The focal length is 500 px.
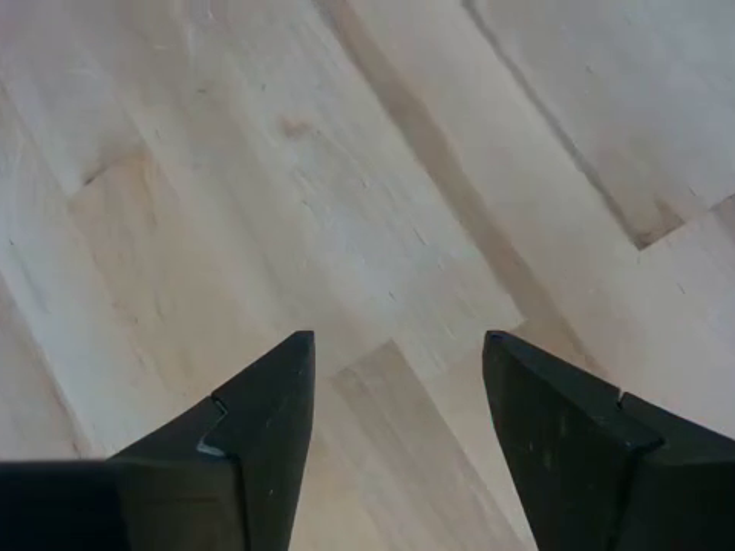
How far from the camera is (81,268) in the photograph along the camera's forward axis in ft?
0.684

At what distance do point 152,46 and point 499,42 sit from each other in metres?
0.138

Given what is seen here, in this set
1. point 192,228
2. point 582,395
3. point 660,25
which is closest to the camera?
point 582,395

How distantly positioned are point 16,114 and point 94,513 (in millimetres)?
242

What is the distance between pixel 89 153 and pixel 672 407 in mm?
242

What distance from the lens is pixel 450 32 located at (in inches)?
6.99

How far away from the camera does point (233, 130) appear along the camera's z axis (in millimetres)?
194

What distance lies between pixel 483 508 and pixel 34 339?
0.197 m

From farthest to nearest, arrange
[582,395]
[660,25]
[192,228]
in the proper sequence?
[192,228], [660,25], [582,395]

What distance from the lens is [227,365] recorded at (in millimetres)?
195

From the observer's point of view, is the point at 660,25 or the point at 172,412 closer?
the point at 660,25

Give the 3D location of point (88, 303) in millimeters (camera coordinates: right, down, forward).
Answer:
(-118, 12, 208)

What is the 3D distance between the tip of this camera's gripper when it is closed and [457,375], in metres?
0.073

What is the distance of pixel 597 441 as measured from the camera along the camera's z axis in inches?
2.66

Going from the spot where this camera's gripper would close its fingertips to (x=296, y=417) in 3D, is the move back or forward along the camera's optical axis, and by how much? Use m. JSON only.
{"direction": "back", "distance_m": 0.027}

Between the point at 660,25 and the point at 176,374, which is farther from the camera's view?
the point at 176,374

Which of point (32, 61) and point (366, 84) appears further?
point (32, 61)

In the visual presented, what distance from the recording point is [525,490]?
0.090 m

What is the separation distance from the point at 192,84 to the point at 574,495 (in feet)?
0.636

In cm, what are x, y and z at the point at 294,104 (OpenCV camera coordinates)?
(-2.8, -6.5, 18.9)

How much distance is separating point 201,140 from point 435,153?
0.093 meters

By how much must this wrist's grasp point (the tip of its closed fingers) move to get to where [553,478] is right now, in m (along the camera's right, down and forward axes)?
(0.020, 0.014, -0.030)

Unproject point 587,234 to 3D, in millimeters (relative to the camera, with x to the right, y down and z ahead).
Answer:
(74, -14, 168)

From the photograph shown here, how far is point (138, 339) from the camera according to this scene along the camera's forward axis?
0.203 metres

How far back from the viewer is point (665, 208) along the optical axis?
0.163 metres

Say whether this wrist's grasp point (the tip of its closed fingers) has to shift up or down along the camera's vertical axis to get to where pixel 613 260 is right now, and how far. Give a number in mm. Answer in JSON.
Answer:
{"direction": "up", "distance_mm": 23}

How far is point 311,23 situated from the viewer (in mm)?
188
